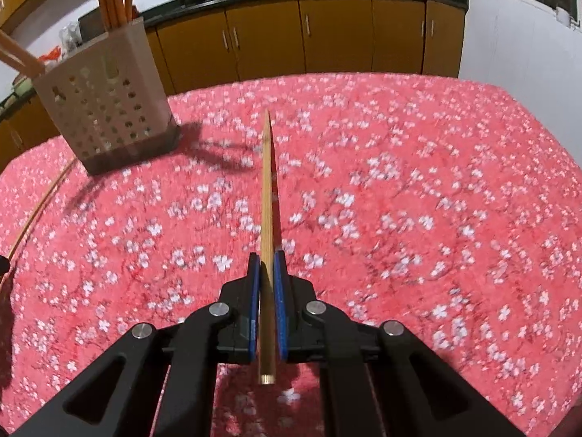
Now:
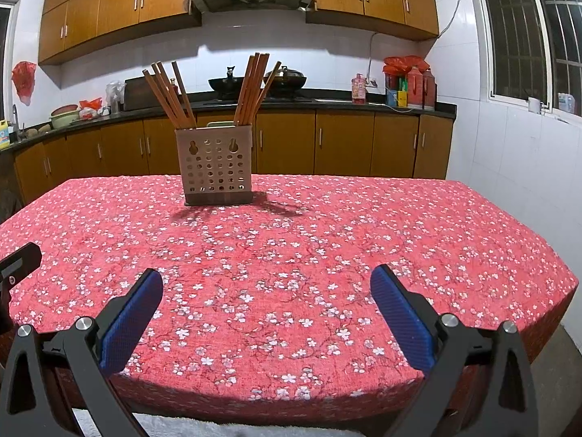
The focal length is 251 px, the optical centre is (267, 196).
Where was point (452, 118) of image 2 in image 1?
[464, 8]
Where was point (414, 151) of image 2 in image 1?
[423, 40]
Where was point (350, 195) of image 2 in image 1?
[348, 108]
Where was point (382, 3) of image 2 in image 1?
out of view
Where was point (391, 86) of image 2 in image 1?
out of view
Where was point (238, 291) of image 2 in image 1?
hidden
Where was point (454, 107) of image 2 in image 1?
out of view
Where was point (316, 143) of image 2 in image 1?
[303, 33]
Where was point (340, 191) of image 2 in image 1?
[330, 101]
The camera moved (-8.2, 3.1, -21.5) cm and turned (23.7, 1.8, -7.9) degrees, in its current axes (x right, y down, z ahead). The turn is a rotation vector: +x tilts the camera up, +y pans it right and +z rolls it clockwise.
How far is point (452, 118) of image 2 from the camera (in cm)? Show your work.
Match in image 1: (464, 8)
Lens distortion: too large to triangulate
Depth ≈ 152.1 cm
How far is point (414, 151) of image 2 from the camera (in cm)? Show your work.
Match in image 1: (423, 40)
Lens distortion: too large to triangulate
Depth ≈ 163.1 cm
